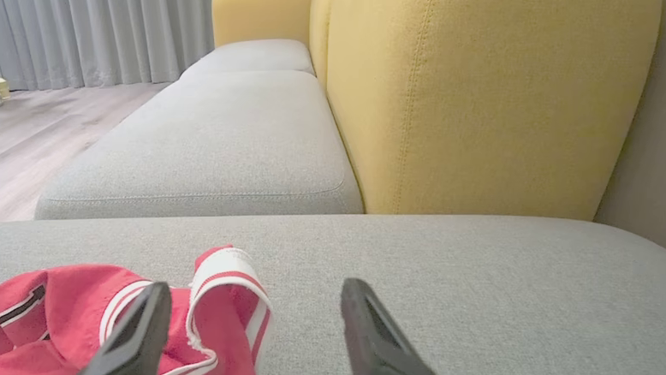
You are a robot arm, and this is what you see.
Question: Is it the case that point x=143, y=43 is closer to the camera than point x=354, y=310?
A) Yes
B) No
Answer: B) No

Question: Please tell me the depth of point x=638, y=194 as seen from the camera.
A) 1.06 m
B) 0.62 m
Answer: B) 0.62 m

Question: Which is nearer in depth, point x=330, y=80 or point x=591, y=92?
A) point x=591, y=92
B) point x=330, y=80
Answer: A) point x=591, y=92

